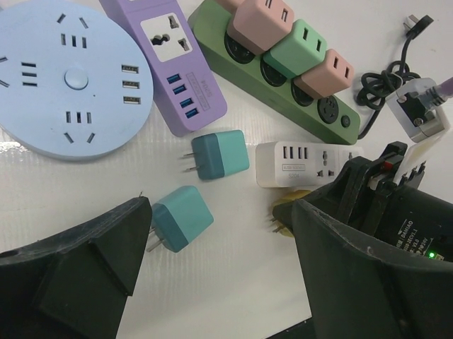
Taking the white power strip at x=287, y=164 as the starting point, is the round blue socket hub at x=76, y=79 up or down in the frame?
Answer: Up.
Taking the round blue socket hub at x=76, y=79 as the reference point, is the green power strip at x=328, y=118 to the right or to the left in the picture?
Answer: Right.
The round blue socket hub at x=76, y=79 stays where it is. Does the white power strip at x=287, y=164 need to be moved left or right to reach it?
Answer: Left.
Along the camera's depth axis, is the round blue socket hub at x=76, y=79 farther or closer than the green power strip at x=328, y=118?
Answer: Closer.
The white power strip at x=287, y=164 is fixed in place. Closer to the camera or farther from it: which way does the round blue socket hub at x=76, y=79 have to go to reach it?
Answer: Farther.
